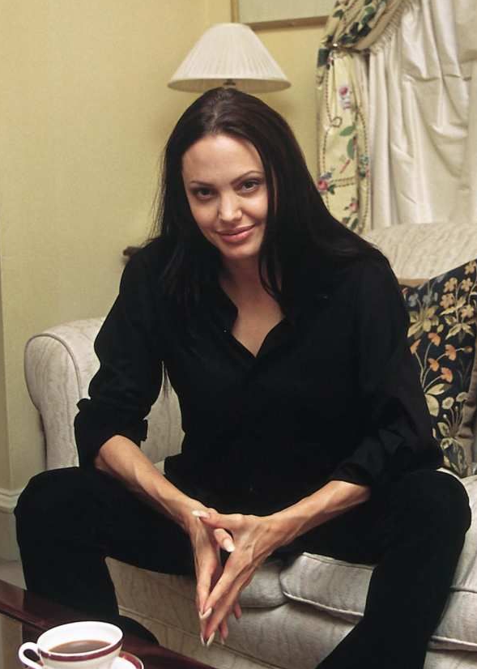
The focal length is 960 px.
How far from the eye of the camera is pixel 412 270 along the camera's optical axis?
84.7 inches

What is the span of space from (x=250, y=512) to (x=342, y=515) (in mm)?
160

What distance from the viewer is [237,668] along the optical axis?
1.60m

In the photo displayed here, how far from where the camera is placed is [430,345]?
1.91 meters

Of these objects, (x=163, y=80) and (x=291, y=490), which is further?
(x=163, y=80)

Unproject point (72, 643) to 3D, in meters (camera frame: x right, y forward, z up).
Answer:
(-0.17, 1.00, -0.32)

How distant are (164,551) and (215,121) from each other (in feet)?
2.19

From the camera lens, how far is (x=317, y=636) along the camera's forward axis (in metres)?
1.46

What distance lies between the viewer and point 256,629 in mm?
1535

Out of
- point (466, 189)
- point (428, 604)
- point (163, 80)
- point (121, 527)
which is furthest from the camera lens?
point (163, 80)

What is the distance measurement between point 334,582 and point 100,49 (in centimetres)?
196

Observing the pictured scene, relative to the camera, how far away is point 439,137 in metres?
2.66

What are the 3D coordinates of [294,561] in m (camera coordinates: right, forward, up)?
(0.09, 1.49, -0.35)

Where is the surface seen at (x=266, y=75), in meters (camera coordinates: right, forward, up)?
(0.08, 2.75, 0.73)

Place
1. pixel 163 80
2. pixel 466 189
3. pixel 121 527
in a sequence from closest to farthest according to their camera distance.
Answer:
pixel 121 527 < pixel 466 189 < pixel 163 80

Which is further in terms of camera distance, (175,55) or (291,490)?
(175,55)

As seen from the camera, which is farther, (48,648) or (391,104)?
(391,104)

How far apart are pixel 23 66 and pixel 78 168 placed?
0.33 m

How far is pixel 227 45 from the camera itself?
9.06ft

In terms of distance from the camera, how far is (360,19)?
2716 mm

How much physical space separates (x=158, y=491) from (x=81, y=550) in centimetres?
16

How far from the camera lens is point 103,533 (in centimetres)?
150

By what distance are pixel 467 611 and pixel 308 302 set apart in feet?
1.70
